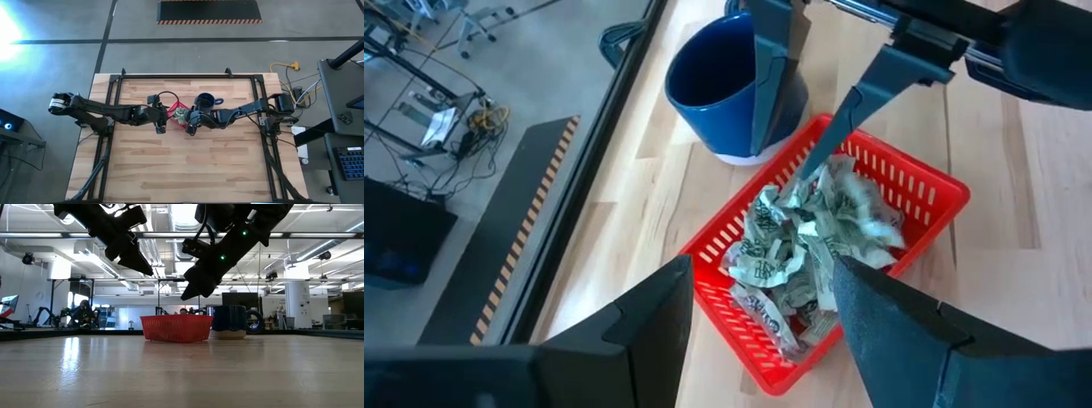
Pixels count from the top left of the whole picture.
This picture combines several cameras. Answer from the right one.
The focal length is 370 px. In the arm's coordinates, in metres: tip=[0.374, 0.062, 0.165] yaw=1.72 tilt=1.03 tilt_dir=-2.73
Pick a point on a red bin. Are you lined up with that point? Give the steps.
Red bin: pixel (921, 186)
Where the gripper would land if lowered vertically: (831, 352)
Gap right in the image: about 0.066 m
Gap up in the image: about 0.088 m
Image right, in the arm's axes = (cos(yaw), sin(yaw)) = (cos(1.72), sin(1.72)) = (-0.149, 0.989)
Image up, in the arm's axes = (-sin(yaw), cos(yaw)) = (-0.989, -0.149)
Move = gap right * image right + gap up * image up = 0.066 * (-0.149, 0.989) + 0.088 * (-0.989, -0.149) = (-0.097, 0.052) m
New position = tip + move = (0.374, 0.062) + (-0.097, 0.052) = (0.277, 0.114) m
Length of the move = sqrt((-0.097)^2 + 0.052^2) = 0.110 m
Lined up (within 0.02 m)? 0.110 >= 0.02, so no
